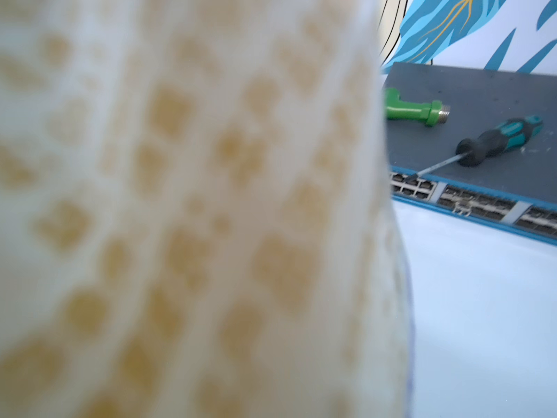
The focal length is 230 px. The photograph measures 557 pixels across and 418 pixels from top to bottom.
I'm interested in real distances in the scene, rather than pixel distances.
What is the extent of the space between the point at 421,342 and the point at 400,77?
1.230 ft

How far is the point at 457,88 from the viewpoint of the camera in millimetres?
352

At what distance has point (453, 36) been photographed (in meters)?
0.385

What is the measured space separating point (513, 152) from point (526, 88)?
16.7cm

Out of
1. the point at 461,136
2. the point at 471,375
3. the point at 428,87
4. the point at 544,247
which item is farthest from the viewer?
the point at 428,87

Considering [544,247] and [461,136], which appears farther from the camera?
[461,136]

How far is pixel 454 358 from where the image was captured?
0.178 metres

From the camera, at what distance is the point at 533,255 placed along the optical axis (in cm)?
22.5

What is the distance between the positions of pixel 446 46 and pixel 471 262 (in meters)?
0.364

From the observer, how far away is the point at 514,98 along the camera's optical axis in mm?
322

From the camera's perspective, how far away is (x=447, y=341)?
0.608 feet

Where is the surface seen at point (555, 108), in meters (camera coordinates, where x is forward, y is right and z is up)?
(0.300, 0.356, 0.120)

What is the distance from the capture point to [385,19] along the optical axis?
1.347 feet

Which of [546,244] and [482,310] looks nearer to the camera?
[482,310]

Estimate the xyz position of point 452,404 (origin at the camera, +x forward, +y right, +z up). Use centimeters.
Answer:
(16.2, 11.8, -12.4)

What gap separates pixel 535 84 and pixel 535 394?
0.392 m

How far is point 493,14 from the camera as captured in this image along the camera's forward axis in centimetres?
35.0

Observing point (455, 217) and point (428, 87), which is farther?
point (428, 87)

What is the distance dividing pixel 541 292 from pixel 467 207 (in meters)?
0.086

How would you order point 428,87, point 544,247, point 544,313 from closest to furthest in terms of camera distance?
point 544,313, point 544,247, point 428,87

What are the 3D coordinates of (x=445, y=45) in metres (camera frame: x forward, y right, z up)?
(0.396, 0.285, 0.260)

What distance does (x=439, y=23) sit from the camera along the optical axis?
1.257ft

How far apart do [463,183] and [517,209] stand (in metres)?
0.053
